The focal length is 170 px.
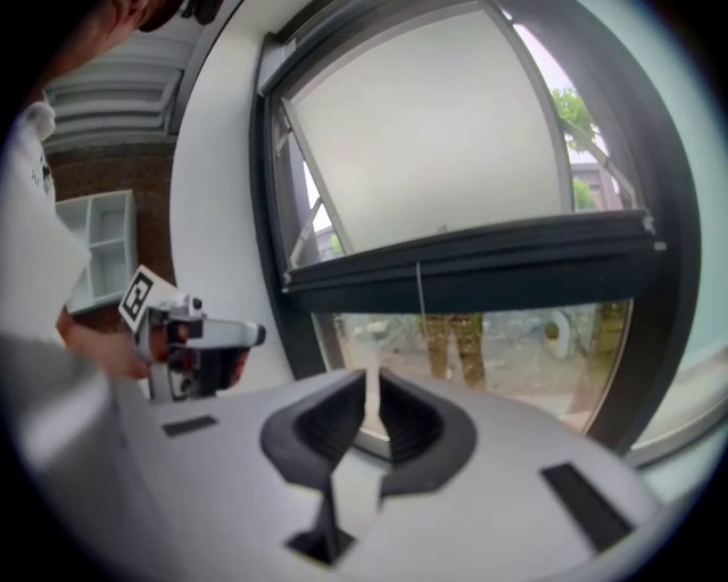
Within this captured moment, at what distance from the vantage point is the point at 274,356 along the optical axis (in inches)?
19.66

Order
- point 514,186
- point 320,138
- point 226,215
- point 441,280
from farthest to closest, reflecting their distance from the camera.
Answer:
1. point 320,138
2. point 226,215
3. point 514,186
4. point 441,280

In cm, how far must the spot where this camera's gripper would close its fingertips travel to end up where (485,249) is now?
22.5

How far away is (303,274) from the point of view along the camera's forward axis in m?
0.436

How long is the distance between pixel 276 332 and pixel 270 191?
0.450 m

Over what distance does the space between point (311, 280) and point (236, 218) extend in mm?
316

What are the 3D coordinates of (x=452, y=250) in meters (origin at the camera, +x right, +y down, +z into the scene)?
(0.123, -0.053, 0.235)

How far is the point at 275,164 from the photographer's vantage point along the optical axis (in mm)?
453

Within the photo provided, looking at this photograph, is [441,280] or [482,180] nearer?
[441,280]

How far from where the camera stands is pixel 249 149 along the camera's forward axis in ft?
1.412

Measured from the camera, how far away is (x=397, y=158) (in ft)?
1.531

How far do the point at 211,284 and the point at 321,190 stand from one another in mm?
505

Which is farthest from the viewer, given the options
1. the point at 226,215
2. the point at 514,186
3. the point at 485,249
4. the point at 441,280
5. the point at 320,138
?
the point at 320,138

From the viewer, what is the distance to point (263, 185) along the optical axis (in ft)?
1.483

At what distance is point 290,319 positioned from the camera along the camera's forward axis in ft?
1.725

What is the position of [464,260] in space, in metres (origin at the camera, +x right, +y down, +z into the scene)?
(0.140, -0.037, 0.230)

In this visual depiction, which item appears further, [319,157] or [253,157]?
[319,157]

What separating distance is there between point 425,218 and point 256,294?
59.1cm

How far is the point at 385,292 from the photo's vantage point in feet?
1.042

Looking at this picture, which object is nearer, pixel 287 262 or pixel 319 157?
pixel 287 262

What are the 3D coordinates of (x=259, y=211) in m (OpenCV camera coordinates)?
(-0.339, -0.233, 0.459)

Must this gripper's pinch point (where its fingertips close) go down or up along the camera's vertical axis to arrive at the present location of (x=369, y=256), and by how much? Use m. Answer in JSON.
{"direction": "up", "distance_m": 0.109}

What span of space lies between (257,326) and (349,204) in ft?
1.954

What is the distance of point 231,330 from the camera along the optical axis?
0.137m

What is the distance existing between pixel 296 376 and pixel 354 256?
19.29 inches

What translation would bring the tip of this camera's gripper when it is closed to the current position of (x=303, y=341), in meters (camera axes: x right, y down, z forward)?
(-0.219, 0.138, 0.450)

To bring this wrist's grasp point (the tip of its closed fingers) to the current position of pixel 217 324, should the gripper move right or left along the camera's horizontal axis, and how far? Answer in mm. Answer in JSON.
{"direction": "left", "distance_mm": 138}
